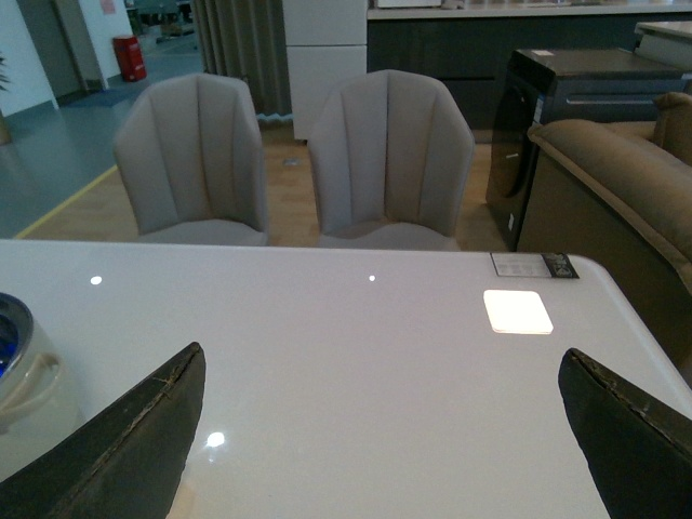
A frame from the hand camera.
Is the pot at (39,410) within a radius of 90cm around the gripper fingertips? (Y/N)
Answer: Y
